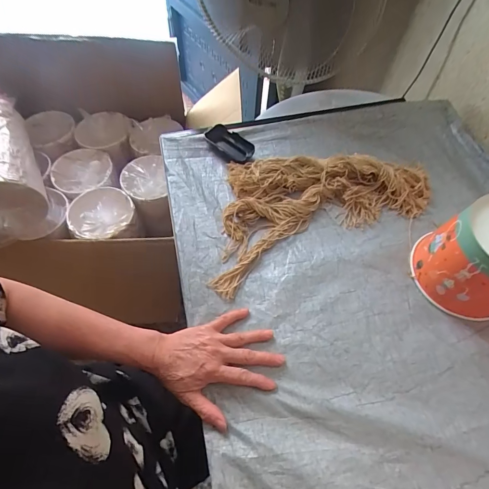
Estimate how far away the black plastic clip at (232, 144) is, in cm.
69.9
